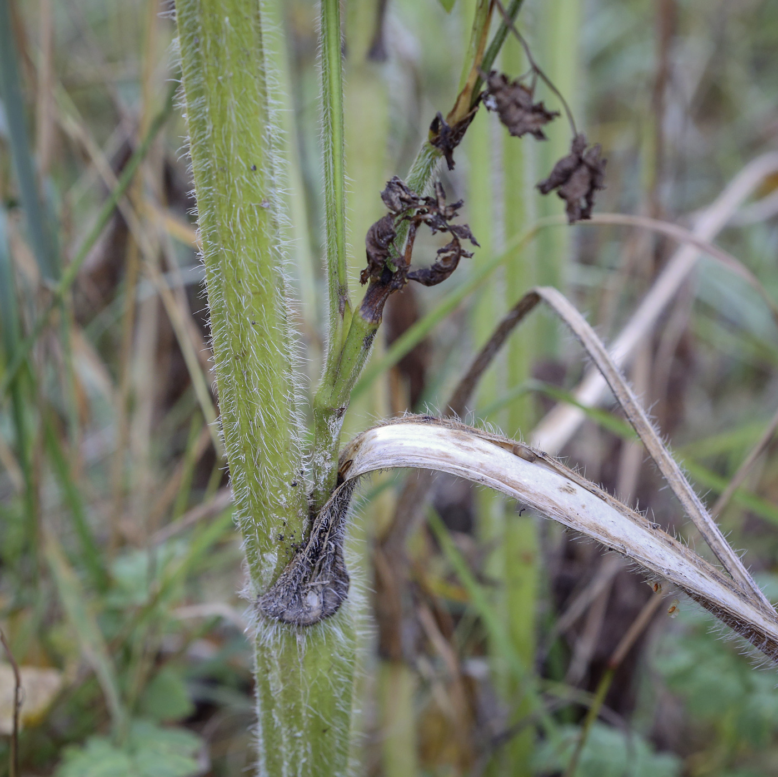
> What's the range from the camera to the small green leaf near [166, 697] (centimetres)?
27.2
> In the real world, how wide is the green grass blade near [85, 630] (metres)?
0.006
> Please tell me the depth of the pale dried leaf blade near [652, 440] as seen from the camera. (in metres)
0.193
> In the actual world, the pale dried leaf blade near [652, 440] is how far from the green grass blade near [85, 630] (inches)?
5.8
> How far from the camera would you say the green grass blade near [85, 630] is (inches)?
10.4
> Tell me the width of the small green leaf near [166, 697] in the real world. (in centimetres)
1.4
